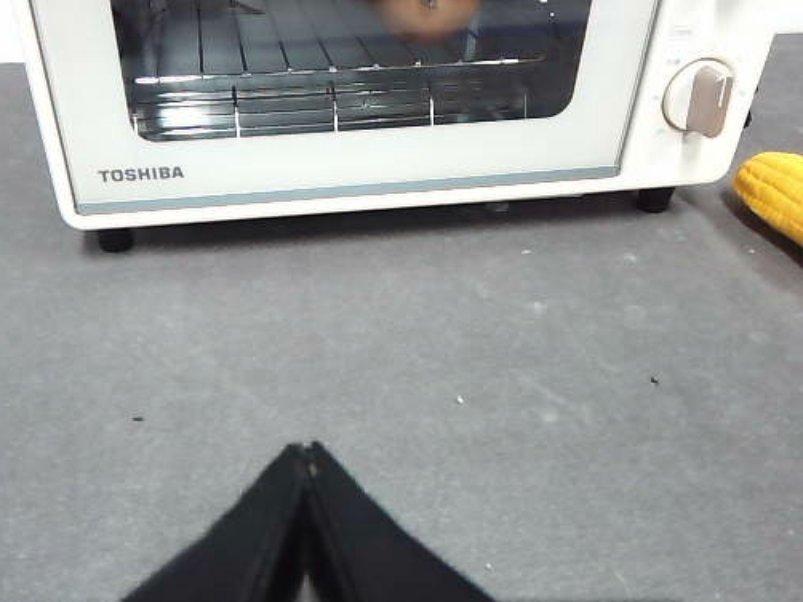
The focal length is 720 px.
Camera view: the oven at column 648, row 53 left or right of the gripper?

right

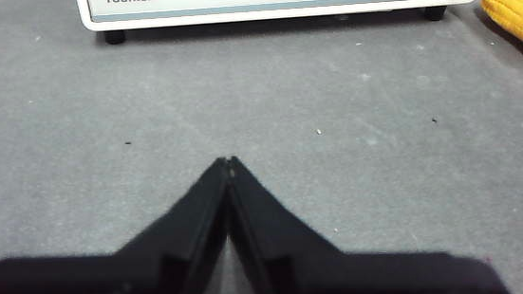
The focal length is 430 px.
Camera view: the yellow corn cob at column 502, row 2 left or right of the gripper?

right

